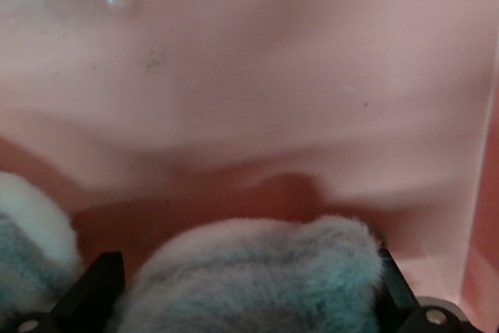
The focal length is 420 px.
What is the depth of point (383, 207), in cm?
15.3
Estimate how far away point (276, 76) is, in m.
0.129
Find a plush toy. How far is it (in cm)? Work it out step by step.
Pixel: (238, 289)
Endpoints: (129, 289), (376, 289)
Size in the image = 376 − 129 = 247 px
True size ≈ 7.9 cm
Distance = focal length × true size / size in the image = 420 × 7.9 / 247 = 13.4 cm
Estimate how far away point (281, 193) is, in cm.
15.1
